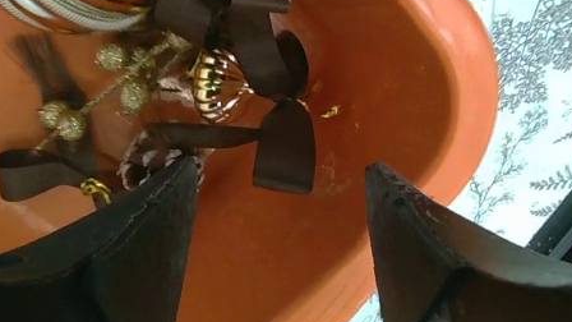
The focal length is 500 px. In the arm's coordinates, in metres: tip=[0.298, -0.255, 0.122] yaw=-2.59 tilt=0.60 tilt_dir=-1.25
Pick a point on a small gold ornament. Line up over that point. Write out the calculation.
Small gold ornament: at (222, 91)
Spot straight below the gripper: (271, 152)
Gap right in the image ≈ -0.015 m
Gap up in the image ≈ 0.007 m
Image right, in the arm's axes = (cos(yaw), sin(yaw)) = (cos(-2.59), sin(-2.59)) = (-0.852, -0.524)
Image up, in the arm's axes = (-sin(yaw), cos(yaw)) = (0.524, -0.852)
Move = gap right × image right + gap up × image up = -0.015 × (-0.852, -0.524) + 0.007 × (0.524, -0.852) = (0.016, 0.002) m
New position = tip + move = (0.298, -0.255) + (0.016, 0.002) = (0.314, -0.253) m
Length of the move = √(0.016² + 0.002²) = 0.016 m
Lined up already (within 0.02 m)? 0.016 < 0.02, so yes
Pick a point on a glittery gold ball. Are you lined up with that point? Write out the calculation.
Glittery gold ball: at (51, 110)
Spot straight below the gripper: (271, 152)
Gap right in the image ≈ -0.091 m
Gap up in the image ≈ -0.004 m
Image right, in the arm's axes = (cos(yaw), sin(yaw)) = (cos(-2.59), sin(-2.59)) = (-0.852, -0.524)
Image up, in the arm's axes = (-sin(yaw), cos(yaw)) = (0.524, -0.852)
Move = gap right × image right + gap up × image up = -0.091 × (-0.852, -0.524) + (-0.004) × (0.524, -0.852) = (0.075, 0.051) m
New position = tip + move = (0.298, -0.255) + (0.075, 0.051) = (0.373, -0.204) m
Length of the move = √(0.075² + 0.051²) = 0.091 m
Lined up (within 0.02 m)? 0.091 ≥ 0.02, so no
